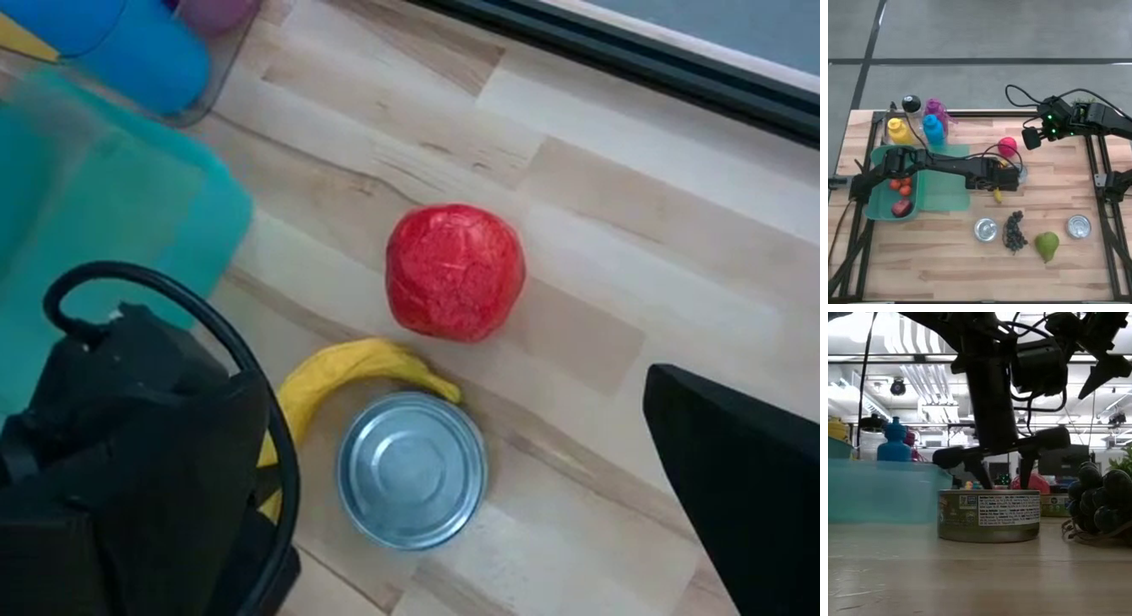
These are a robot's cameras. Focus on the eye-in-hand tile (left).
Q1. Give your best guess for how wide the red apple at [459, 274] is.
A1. 3.0 inches

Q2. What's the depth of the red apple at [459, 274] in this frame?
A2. 11.0 inches

